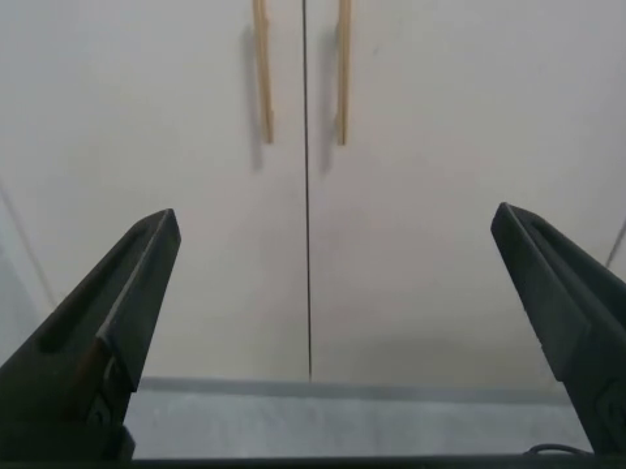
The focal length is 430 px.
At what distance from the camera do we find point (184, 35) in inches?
16.48

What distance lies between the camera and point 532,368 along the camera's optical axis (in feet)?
2.317

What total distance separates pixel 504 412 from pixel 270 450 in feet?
1.441

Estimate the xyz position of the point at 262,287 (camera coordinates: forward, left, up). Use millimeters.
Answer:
(609, 73, -76)

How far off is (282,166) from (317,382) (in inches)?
16.20

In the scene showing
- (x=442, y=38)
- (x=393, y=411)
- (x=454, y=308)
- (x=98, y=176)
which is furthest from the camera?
(x=393, y=411)

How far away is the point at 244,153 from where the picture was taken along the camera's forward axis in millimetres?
490

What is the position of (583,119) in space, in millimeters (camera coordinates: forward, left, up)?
(463, -290, 124)

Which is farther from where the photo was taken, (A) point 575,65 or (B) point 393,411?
(B) point 393,411

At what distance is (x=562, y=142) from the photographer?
0.479 metres

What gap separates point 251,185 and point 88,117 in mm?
192

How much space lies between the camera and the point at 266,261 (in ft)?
1.908

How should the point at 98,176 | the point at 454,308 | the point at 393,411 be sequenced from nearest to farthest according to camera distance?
the point at 98,176 < the point at 454,308 < the point at 393,411

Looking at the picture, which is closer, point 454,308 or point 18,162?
point 18,162

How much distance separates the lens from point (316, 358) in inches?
27.60

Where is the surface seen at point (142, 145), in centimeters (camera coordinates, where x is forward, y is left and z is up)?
(48.4, 19.4, 10.1)

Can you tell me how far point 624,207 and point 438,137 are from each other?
25.6 centimetres

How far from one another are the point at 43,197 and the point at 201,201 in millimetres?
195

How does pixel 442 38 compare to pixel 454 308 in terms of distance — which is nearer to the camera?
pixel 442 38

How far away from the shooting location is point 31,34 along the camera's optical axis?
417mm

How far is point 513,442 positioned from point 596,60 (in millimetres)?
641

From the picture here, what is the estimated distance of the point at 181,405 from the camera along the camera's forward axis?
2.644 feet

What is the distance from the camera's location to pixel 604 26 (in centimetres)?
41.2
